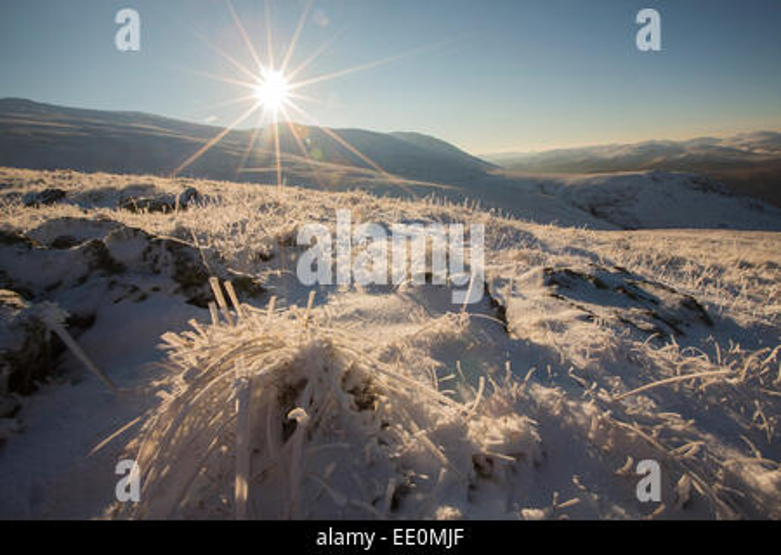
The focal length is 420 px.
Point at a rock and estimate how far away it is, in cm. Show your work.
Pixel: (596, 302)
Edge pixels: (488, 292), (707, 313)
Size in pixels = √((707 - 488)² + (313 - 292)²) = 220 px
Real size ≈ 68.5 cm
Distance from the camera = focal length × real size / size in pixels = 420 × 68.5 / 220 = 130.8 cm
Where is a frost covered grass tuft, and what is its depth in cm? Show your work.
Pixel: (311, 429)
Edge pixels: (148, 418), (537, 446)
Size in pixels = √((537 - 148)² + (446 - 418)²) = 390 px
Real size ≈ 58.4 cm
Distance from the camera = focal length × real size / size in pixels = 420 × 58.4 / 390 = 62.9 cm
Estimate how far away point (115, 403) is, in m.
0.768
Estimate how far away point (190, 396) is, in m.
0.619
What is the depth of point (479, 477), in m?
0.652
